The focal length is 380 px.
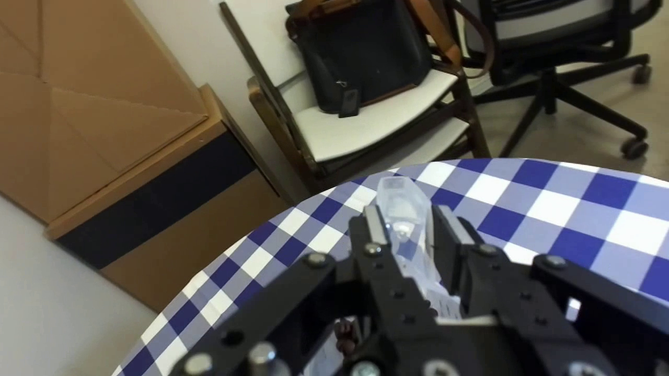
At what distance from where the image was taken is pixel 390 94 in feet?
3.99

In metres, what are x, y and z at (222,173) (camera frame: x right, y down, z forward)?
(-0.332, -0.046, 1.141)

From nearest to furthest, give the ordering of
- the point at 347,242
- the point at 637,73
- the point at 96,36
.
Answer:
1. the point at 347,242
2. the point at 96,36
3. the point at 637,73

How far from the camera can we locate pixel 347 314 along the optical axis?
0.12m

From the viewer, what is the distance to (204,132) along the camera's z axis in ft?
3.50

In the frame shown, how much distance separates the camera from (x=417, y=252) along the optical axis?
0.543 feet

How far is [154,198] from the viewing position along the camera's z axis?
110.4cm

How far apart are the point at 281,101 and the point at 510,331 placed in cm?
130.9

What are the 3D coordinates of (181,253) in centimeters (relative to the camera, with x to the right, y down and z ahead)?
(-49.0, 20.9, 123.3)

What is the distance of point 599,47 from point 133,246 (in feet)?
4.92

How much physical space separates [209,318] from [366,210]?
19.85 inches

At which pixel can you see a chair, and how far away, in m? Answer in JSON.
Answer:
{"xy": [376, 120], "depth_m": 1.141}

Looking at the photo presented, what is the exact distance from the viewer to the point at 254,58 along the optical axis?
1.28 meters

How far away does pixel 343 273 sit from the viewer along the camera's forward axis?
12.3 cm

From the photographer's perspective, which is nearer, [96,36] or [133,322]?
[96,36]

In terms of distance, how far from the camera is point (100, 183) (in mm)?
1060

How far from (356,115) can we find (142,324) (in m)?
0.96

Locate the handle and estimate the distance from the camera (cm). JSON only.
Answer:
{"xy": [402, 200], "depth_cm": 18.0}

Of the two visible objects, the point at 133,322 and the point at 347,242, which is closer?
the point at 347,242
